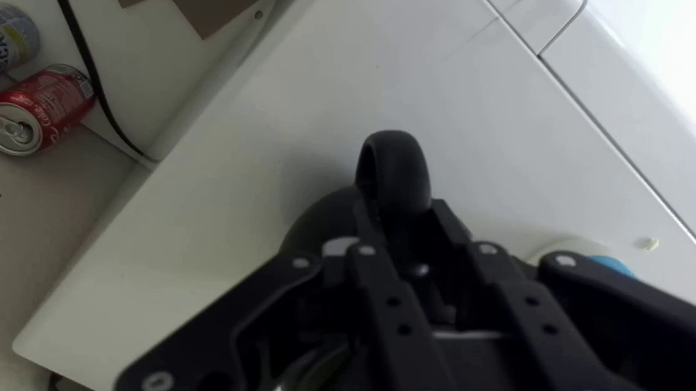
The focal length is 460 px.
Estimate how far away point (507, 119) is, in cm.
24.2
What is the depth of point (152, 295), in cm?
29.2
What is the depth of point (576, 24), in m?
0.220
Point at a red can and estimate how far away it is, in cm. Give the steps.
Position in the image: (35, 111)
Edge pixels: (23, 81), (55, 142)
Apparent size = √((55 - 23)² + (142 - 81)²) = 69 px
True size ≈ 6.6 cm
Depth = focal length · true size / apparent size = 460 · 6.6 / 69 = 44.0 cm
